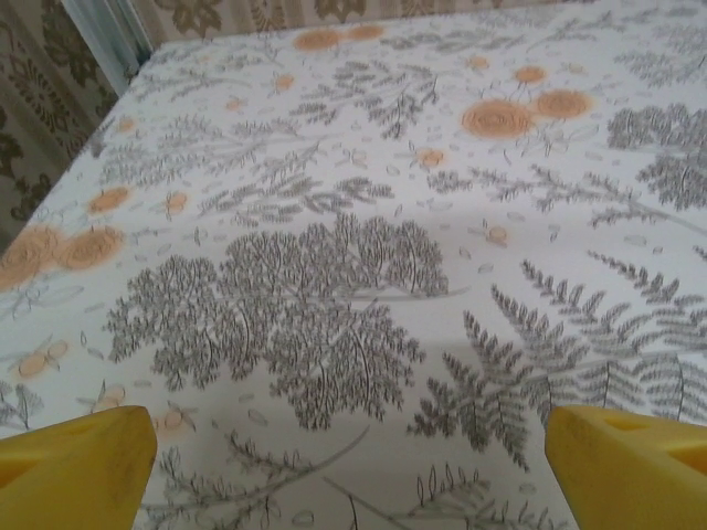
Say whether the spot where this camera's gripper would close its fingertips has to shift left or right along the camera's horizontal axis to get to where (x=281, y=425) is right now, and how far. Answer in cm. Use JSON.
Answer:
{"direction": "left", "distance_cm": 3.0}

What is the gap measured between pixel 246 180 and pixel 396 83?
0.13m

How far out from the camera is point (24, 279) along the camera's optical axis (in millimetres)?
221

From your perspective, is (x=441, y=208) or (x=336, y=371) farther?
(x=441, y=208)

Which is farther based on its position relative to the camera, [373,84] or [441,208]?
[373,84]

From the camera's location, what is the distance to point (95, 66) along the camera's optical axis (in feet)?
1.33

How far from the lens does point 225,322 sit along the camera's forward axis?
0.620 ft

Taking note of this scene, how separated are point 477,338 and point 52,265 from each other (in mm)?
219

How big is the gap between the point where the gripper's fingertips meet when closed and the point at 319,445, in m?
0.07

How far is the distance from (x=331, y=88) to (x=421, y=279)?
178 mm

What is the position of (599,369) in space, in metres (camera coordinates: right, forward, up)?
(0.088, 0.155, -0.038)

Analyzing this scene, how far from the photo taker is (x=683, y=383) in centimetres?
14.9

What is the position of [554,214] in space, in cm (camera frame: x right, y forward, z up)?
(9.4, 20.4, 2.4)

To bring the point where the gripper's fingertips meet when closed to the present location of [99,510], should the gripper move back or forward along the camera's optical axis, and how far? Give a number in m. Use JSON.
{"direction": "back", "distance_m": 0.023}

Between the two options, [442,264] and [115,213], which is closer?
[442,264]

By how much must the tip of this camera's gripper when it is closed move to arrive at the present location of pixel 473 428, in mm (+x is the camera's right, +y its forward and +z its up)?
(38, 55, -22)

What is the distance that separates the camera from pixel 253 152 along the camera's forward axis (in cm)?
26.6

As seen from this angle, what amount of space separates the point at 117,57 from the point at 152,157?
0.22 metres

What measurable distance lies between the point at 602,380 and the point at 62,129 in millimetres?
432

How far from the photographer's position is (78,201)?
10.16 inches

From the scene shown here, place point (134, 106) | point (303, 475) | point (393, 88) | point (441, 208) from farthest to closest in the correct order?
1. point (134, 106)
2. point (393, 88)
3. point (441, 208)
4. point (303, 475)

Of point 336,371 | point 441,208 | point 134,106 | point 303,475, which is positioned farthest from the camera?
point 134,106

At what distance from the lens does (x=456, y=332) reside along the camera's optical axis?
172 millimetres

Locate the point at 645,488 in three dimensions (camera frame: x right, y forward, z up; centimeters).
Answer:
(4.8, 7.0, -3.7)

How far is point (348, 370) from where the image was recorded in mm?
168

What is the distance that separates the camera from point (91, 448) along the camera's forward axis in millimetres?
68

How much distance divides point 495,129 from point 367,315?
0.471ft
